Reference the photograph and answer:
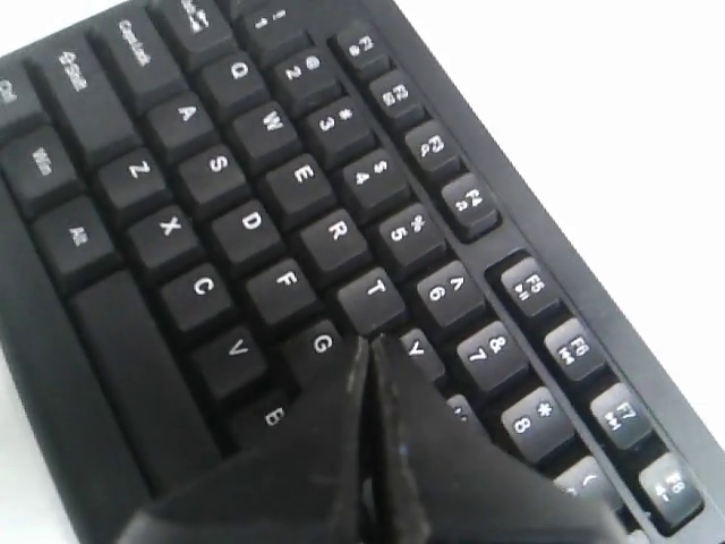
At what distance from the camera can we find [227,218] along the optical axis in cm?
14.9

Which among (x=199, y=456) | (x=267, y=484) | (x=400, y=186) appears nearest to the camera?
(x=267, y=484)

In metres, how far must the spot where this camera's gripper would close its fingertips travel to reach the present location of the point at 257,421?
0.032

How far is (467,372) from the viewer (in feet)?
0.463

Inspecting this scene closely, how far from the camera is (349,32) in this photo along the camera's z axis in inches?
6.64

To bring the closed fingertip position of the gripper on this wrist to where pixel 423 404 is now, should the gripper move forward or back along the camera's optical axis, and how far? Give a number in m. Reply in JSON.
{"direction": "back", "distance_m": 0.034}

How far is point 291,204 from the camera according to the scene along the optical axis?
15.1 cm

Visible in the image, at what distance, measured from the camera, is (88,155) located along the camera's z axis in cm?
15.3

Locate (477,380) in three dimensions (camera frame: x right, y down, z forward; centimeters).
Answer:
(2.9, 3.3, 14.0)

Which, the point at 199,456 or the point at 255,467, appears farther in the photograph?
the point at 199,456

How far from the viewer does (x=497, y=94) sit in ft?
0.636

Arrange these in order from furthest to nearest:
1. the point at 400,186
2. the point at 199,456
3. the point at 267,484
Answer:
the point at 400,186 → the point at 199,456 → the point at 267,484

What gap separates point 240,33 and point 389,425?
0.132 meters

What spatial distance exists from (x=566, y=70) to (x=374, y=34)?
0.075 meters

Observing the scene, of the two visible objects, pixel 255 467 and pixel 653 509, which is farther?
pixel 653 509

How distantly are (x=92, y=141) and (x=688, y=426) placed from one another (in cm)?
17.3

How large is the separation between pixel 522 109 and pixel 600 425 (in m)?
0.106

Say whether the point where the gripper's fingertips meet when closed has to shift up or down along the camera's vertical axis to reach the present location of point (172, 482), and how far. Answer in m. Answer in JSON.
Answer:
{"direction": "down", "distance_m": 0.021}

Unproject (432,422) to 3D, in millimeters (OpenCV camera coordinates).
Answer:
(10, 25, 80)

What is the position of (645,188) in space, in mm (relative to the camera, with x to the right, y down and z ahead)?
(94, -20, 187)

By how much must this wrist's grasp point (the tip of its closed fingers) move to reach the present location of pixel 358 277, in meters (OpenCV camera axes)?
(-0.002, -0.027, 0.027)

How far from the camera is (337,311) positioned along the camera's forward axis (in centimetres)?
14.5

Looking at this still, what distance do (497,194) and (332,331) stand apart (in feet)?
0.200

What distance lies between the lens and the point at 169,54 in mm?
163

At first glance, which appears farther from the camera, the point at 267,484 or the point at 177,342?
the point at 177,342

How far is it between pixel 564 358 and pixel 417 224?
0.051m

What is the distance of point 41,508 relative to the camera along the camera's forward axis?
14.4cm
